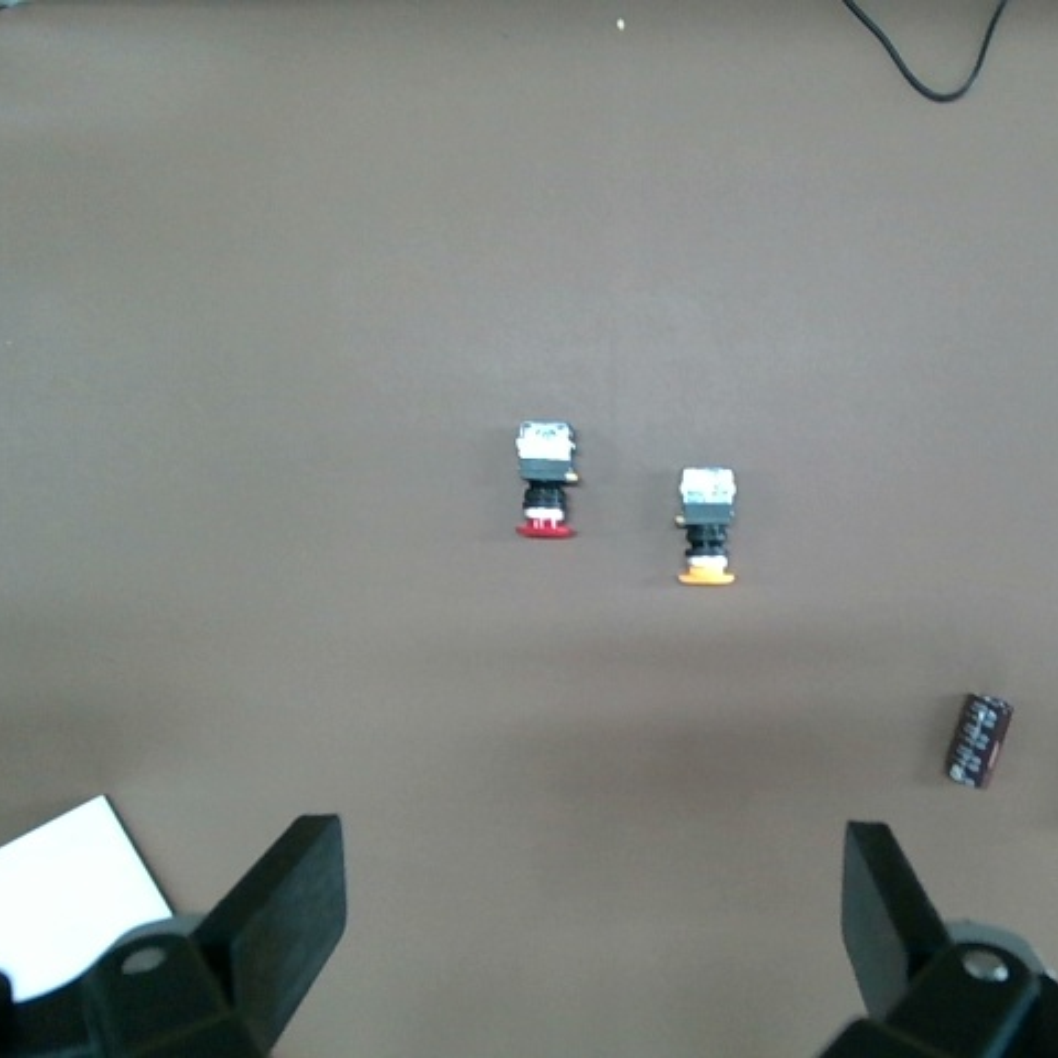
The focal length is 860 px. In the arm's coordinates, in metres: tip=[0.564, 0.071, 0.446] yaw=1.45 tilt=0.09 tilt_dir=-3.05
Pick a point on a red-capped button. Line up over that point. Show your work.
Red-capped button: pixel (543, 481)
Where the gripper would land: (649, 596)
Gap right in the image ≈ -0.071 m
Gap up in the image ≈ 0.083 m
Image right, in the arm's axes = (cos(yaw), sin(yaw)) = (cos(1.45), sin(1.45)) = (0.121, 0.993)
Image up, in the arm's axes = (-sin(yaw), cos(yaw)) = (-0.993, 0.121)
Move = gap right · image right + gap up · image up = -0.071 · (0.121, 0.993) + 0.083 · (-0.993, 0.121) = (-0.091, -0.060) m
Goal = tip + move = (0.564, 0.071) + (-0.091, -0.060) = (0.473, 0.011) m
Length of the move = √((-0.091)² + (-0.060)²) = 0.109 m
Already lined up (within 0.02 m)? 0.109 ≥ 0.02, so no
